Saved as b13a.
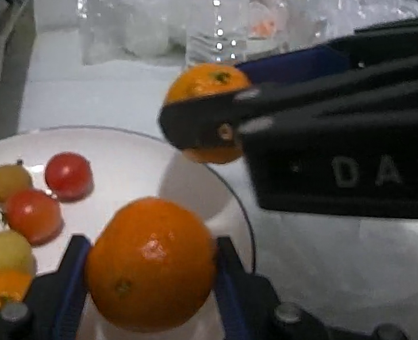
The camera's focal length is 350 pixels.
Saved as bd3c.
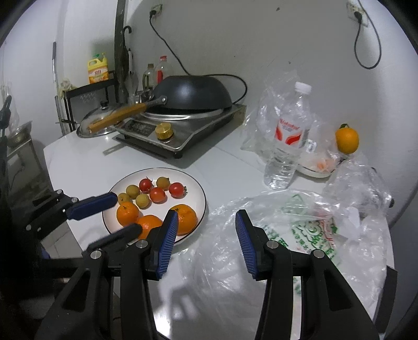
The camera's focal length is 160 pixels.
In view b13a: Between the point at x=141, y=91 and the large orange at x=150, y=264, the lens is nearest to the large orange at x=150, y=264.
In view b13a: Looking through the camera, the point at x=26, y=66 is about 39 cm away.
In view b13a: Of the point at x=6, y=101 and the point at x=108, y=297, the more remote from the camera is the point at x=6, y=101.
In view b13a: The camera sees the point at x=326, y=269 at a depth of 17 cm.
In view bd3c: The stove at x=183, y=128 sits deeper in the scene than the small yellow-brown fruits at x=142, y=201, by 12 cm.
